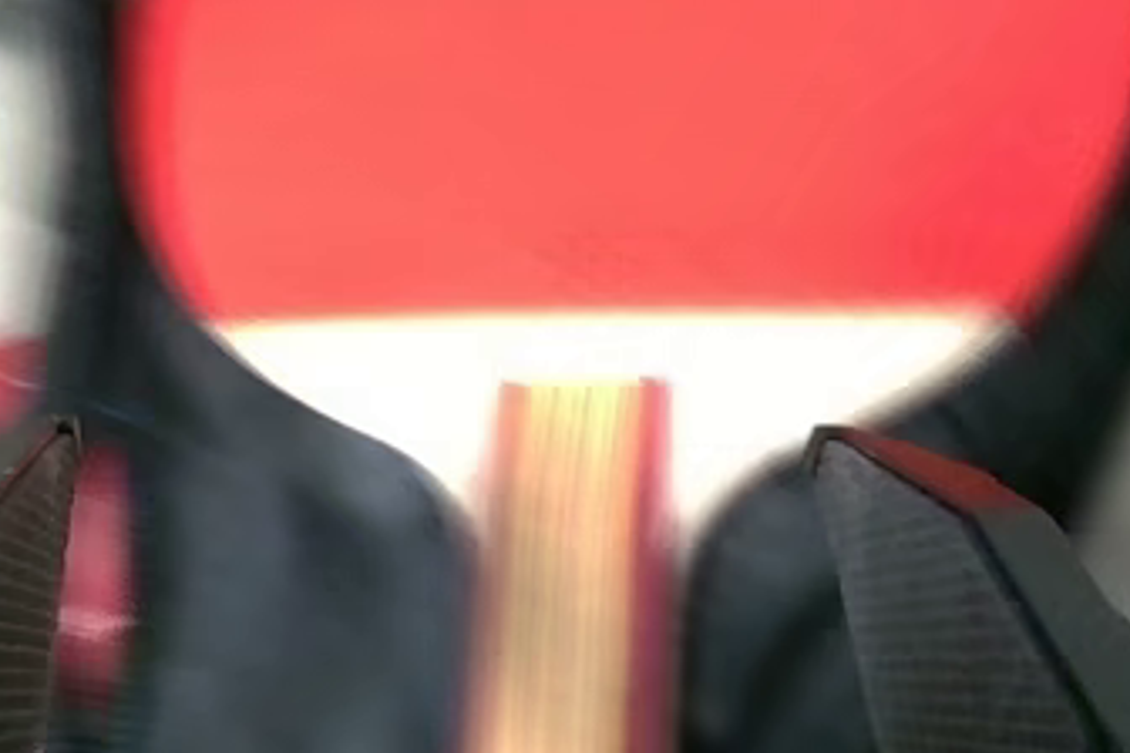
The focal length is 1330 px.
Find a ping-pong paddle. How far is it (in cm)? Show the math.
Pixel: (644, 15)
Edge pixels: (159, 263), (1064, 263)
Apparent size = 1064 - 159 = 905 px
Real size ≈ 14.3 cm
Distance = focal length · real size / apparent size = 1330 · 14.3 / 905 = 21.0 cm
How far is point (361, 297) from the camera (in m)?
0.22
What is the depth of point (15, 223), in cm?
25.0
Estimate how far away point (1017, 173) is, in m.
0.19
